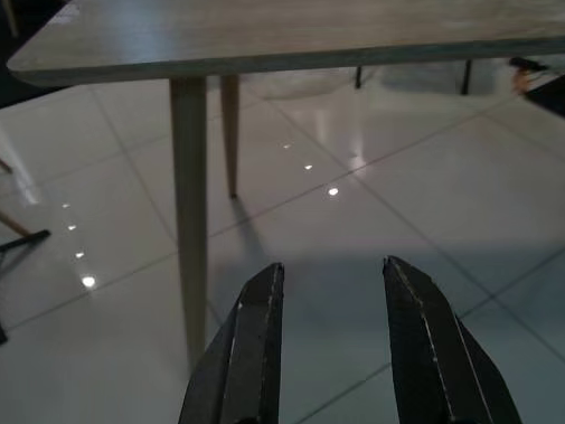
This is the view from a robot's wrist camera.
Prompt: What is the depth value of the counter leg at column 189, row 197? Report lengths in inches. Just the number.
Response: 23.5

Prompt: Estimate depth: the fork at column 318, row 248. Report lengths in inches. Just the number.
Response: fork not found

